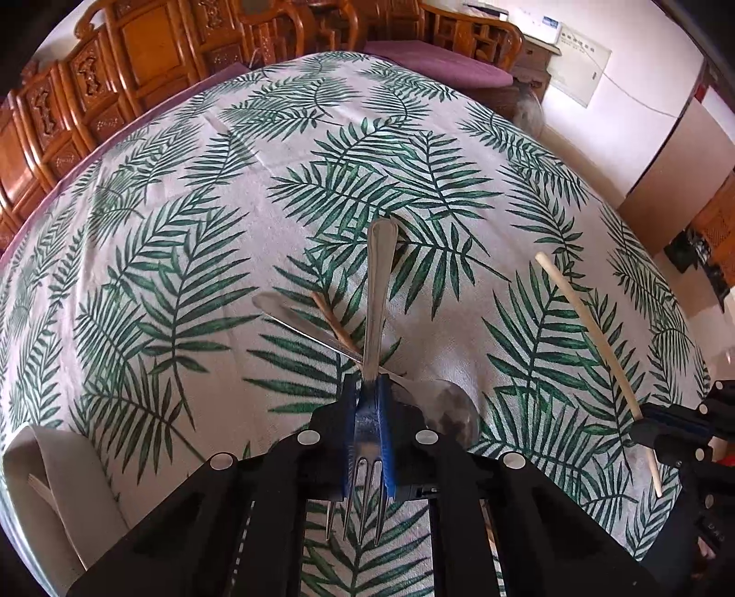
Q: Estimate how far pixel 323,302 lies from pixel 180,386 in the physical scene. (in centimeters) Leave out the unit.
A: 9.7
Q: How far apart are pixel 352,385 and pixel 485,203 in real space, point to point in centimeters? Leave out the unit.
A: 17.0
Q: camera to pixel 352,385 distance pls
(in centimeters) Leave out the unit.
A: 11.4
